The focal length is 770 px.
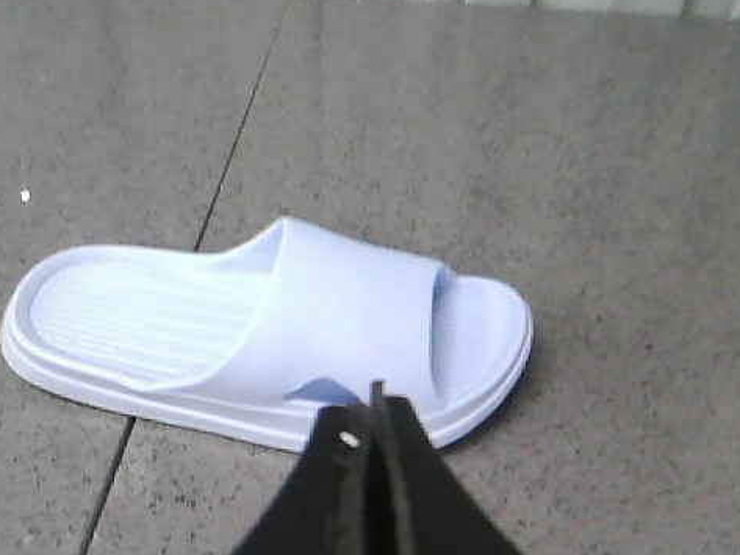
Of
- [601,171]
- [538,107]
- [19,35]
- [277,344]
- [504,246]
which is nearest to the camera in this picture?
[277,344]

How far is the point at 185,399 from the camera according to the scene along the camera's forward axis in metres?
0.32

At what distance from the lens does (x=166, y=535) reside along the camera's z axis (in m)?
0.30

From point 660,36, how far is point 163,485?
55.3cm

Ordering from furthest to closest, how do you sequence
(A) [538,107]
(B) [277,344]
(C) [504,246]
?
(A) [538,107] > (C) [504,246] > (B) [277,344]

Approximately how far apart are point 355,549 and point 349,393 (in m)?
0.24

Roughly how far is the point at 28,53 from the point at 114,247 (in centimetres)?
28.9

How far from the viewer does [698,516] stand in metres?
0.32

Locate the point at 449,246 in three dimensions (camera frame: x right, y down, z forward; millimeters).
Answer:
(45, -18, 437)

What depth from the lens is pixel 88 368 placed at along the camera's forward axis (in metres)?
0.33

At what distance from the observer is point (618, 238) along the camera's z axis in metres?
0.45

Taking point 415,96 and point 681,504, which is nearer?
point 681,504

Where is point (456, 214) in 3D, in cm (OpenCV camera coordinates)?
(5.1, -3.7, 45.9)

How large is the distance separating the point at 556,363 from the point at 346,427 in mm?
290

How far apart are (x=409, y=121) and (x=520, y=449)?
10.62 inches

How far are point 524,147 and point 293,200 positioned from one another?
0.17 m

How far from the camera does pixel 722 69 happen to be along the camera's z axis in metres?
0.61

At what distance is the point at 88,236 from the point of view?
42.6 cm

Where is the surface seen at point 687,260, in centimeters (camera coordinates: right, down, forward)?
(17.8, -1.0, 43.9)

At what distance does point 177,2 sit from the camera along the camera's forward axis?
0.66 meters

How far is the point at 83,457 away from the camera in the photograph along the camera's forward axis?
326mm

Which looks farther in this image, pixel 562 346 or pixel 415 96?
pixel 415 96

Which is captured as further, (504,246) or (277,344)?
(504,246)
